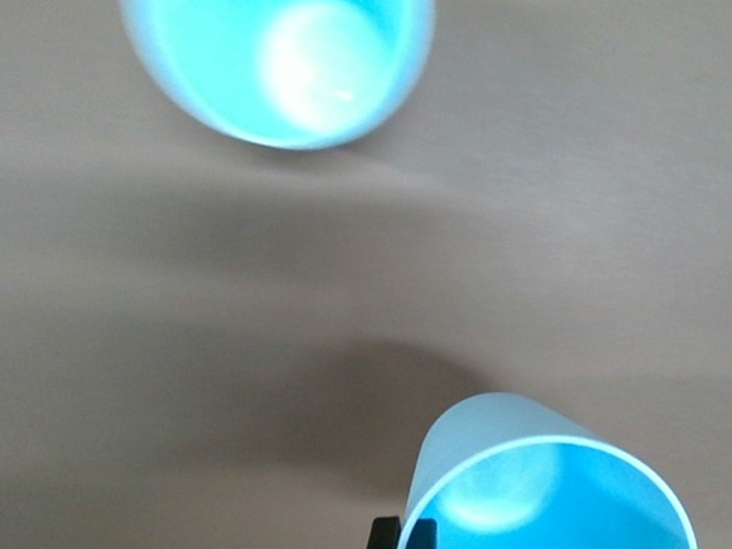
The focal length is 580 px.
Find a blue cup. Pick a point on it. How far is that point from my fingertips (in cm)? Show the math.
Where the fingertips would meet: at (405, 546), depth ≈ 16.4 cm
Blue cup: at (292, 61), depth ≈ 23.1 cm
Ahead = object depth − fingertip depth = 23.1 − 16.4 = 6.7 cm
Right of the fingertips ≈ -5.0 cm
Down from the fingertips ≈ -17.0 cm
Distance = √(ahead² + right² + down²) = √(6.7² + (-5.0)² + (-17.0)²) = 18.9 cm
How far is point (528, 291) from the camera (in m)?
0.255
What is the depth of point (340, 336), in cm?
25.8
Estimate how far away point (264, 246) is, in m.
0.248
